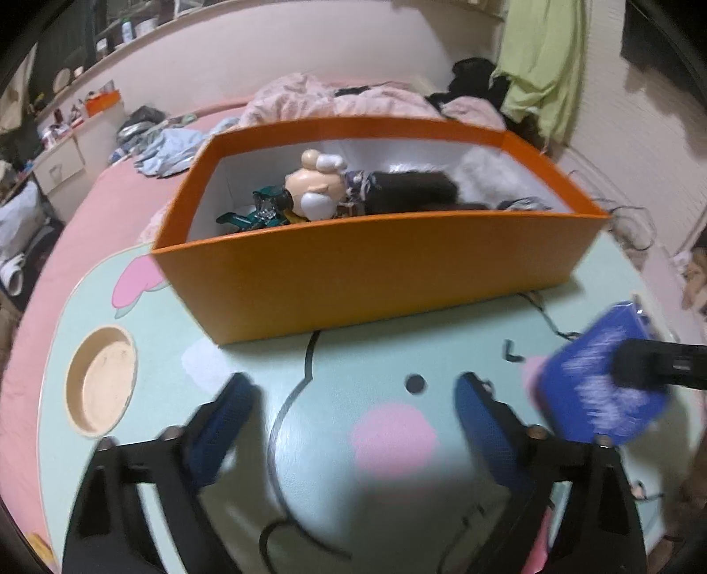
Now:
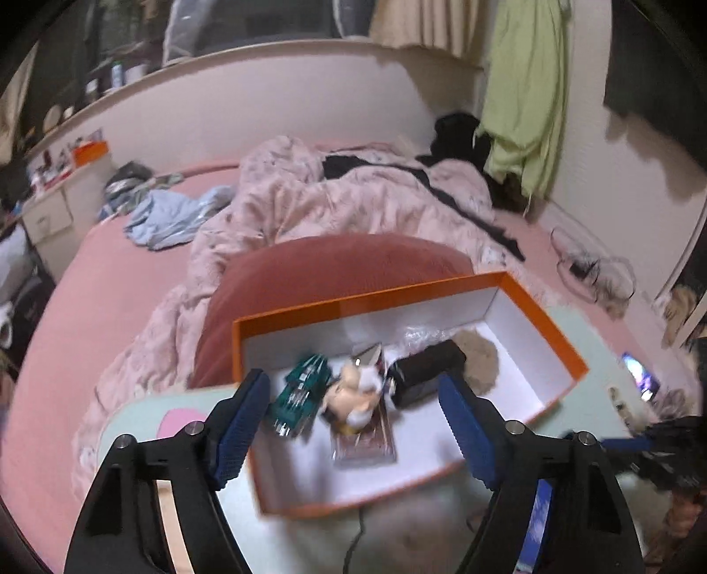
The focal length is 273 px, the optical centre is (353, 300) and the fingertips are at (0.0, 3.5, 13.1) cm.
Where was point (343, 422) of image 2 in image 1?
[298, 205]
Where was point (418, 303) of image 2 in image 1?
[407, 140]
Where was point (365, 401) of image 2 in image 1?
[324, 181]
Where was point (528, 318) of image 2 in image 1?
[533, 173]
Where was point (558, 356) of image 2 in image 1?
[564, 201]
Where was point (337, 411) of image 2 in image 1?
[292, 191]
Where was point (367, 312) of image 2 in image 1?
[349, 138]
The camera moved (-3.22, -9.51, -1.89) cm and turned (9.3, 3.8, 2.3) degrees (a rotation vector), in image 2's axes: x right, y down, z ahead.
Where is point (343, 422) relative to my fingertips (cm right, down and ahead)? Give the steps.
In image 1: (298, 205)
Lens distortion: too large to triangulate
Depth by eye ~ 15.1 cm
Right of the camera ~ -0.6 cm
Down from the camera ~ 7.2 cm
From the fingertips = (right, down, depth) - fingertips = (-0.6, 7.2, 15.1) - (0.0, 3.5, 13.1) = (-0.6, 3.7, 2.0) cm
Would closing now pinch that exact spot? no
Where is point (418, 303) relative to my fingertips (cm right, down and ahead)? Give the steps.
In image 1: (407, 140)
Lens distortion: too large to triangulate
Depth by eye ~ 20.2 cm
Right of the camera ~ 5.0 cm
Down from the camera ~ 0.2 cm
From the fingertips = (right, down, depth) - fingertips = (5.0, 0.2, 20.2) - (0.0, 3.5, 13.1) = (5.0, -3.3, 7.1) cm
Would closing now pinch that exact spot? no
